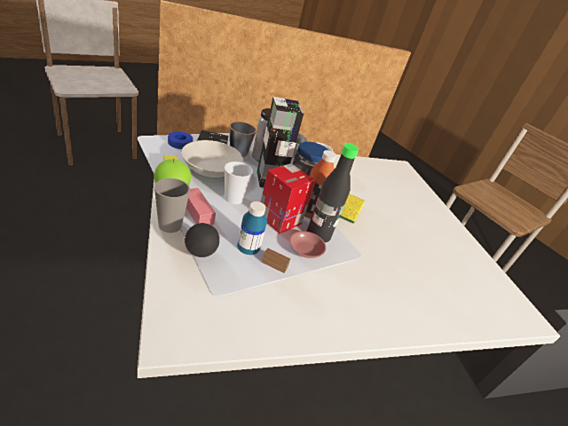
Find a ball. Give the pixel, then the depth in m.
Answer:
(201, 240), 0.692 m

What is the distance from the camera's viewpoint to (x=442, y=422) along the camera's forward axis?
59.72 inches

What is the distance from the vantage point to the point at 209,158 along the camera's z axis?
1021 millimetres

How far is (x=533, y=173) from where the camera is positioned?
2.187 meters

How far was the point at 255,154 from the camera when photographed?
3.501 feet

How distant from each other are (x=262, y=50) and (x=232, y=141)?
1.278 ft

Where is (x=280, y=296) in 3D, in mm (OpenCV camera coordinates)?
(-6, 157, 704)

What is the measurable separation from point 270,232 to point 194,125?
685 mm

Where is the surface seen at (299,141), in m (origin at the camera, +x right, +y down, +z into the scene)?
(0.046, -0.211, 1.108)

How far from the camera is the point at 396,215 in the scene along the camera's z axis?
1.024 metres

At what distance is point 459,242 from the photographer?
987mm

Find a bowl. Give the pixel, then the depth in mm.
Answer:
(307, 244), 832 mm

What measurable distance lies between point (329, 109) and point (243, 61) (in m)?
0.371

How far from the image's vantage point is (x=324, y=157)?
0.839 meters

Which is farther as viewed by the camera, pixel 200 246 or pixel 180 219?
pixel 180 219

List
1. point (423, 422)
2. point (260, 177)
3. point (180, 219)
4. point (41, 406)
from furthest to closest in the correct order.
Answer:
point (423, 422) → point (41, 406) → point (260, 177) → point (180, 219)

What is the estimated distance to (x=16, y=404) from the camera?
4.044ft

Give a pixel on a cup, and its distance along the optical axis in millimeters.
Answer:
[241, 139], 1034 millimeters

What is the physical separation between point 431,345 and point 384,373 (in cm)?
106.1

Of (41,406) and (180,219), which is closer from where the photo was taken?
(180,219)
